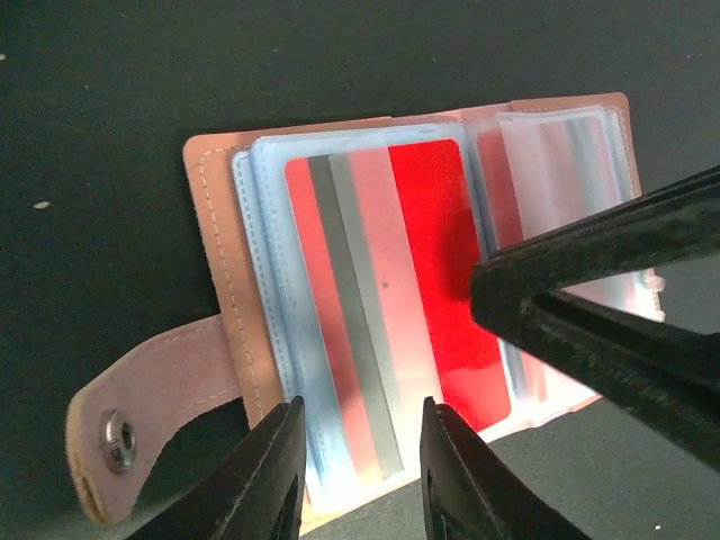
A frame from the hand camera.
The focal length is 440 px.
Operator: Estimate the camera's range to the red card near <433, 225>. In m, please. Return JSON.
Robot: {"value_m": 0.130}
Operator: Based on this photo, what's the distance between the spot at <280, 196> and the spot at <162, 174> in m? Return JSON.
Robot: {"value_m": 0.031}
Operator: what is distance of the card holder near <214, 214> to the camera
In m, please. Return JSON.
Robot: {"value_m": 0.114}
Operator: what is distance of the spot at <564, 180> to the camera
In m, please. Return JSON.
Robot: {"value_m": 0.146}
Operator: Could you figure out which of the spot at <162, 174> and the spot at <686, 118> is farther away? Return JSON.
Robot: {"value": "spot at <686, 118>"}
